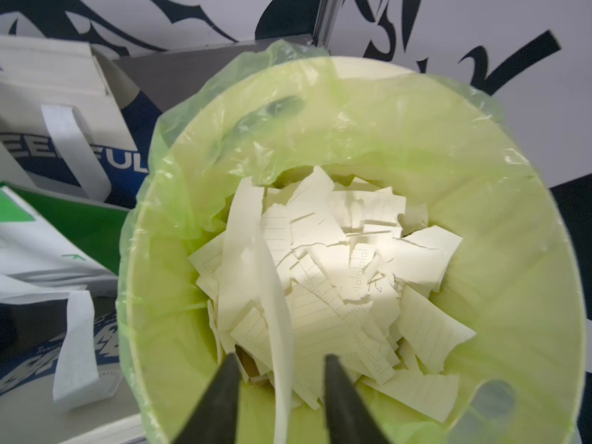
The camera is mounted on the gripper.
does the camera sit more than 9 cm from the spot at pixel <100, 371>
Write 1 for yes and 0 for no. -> 1
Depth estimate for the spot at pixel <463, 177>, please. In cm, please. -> 20.1 cm.
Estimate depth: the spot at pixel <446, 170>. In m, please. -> 0.202 m.
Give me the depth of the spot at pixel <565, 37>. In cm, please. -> 23.1 cm.
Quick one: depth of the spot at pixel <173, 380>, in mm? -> 126 mm.
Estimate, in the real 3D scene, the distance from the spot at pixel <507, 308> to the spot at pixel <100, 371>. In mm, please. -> 311 mm.
